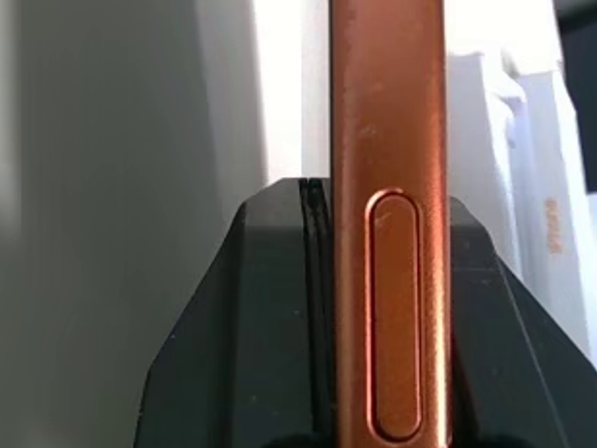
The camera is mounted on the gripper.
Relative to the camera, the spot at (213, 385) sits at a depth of 65 mm.
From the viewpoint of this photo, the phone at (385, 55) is 62 mm away.
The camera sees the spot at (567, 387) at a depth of 68 mm.
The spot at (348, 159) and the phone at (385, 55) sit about 9 mm from each other.
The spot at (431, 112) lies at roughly 62 mm from the camera.
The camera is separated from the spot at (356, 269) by 61 mm.
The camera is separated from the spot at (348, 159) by 61 mm.
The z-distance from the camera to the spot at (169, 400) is 64 mm.
